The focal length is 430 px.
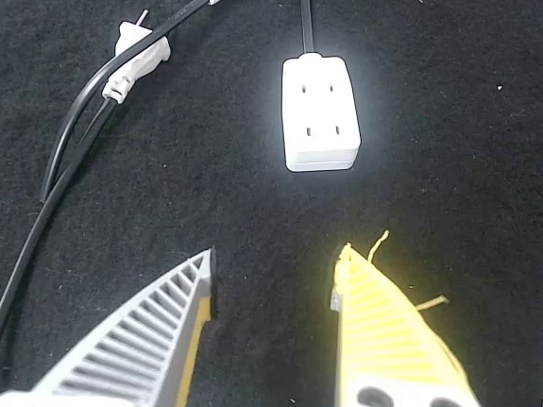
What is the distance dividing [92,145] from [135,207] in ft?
0.12

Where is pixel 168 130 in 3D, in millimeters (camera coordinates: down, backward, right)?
(-34, -197, -48)

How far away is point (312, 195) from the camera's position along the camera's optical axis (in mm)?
186

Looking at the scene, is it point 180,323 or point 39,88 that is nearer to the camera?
point 180,323

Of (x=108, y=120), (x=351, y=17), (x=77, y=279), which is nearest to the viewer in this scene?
(x=77, y=279)

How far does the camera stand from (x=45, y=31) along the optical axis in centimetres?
21.7

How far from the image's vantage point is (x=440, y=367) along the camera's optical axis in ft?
0.29

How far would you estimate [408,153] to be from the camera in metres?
0.20

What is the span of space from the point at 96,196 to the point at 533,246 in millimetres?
186

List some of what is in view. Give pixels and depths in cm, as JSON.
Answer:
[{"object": "white outlet block", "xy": [321, 113], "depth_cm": 17.6}, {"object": "loose plug", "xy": [149, 59], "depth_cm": 19.7}]

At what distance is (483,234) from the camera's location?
7.34 inches

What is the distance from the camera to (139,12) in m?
0.22

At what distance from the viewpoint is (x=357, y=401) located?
7.9 centimetres

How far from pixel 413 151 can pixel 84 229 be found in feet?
0.48

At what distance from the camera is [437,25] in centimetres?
22.9

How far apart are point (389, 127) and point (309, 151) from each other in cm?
5.2

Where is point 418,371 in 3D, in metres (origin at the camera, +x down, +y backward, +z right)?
(0.034, -0.087, 0.029)

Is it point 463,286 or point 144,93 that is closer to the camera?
point 463,286
